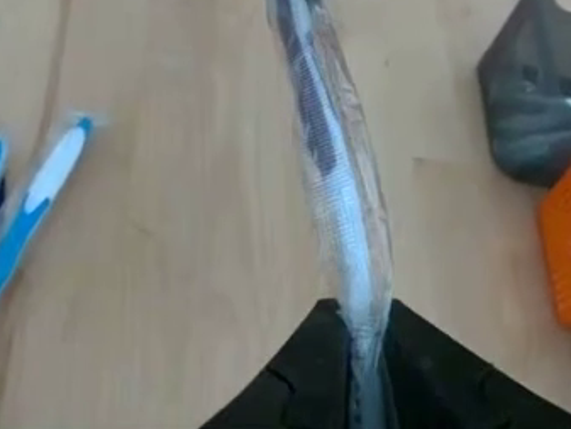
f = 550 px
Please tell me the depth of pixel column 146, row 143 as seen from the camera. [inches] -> Somewhere near 12.9 inches.
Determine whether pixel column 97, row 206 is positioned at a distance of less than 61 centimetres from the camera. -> Yep
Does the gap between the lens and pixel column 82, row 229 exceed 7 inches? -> Yep
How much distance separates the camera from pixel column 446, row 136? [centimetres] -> Close to 40.1 centimetres.
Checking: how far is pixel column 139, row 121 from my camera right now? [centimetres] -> Its depth is about 33.3 centimetres.
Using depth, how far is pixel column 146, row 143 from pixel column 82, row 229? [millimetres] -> That's roughly 66 millimetres.
